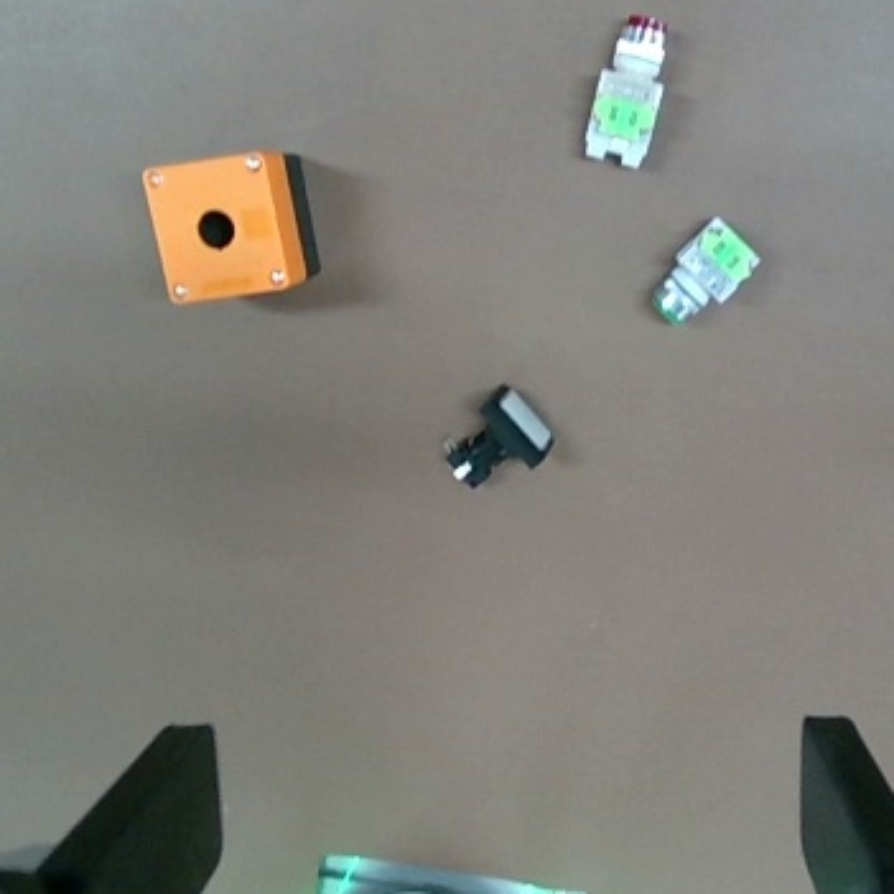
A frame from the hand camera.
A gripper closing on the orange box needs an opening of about 3.4 in.
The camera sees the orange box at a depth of 21.8 in.
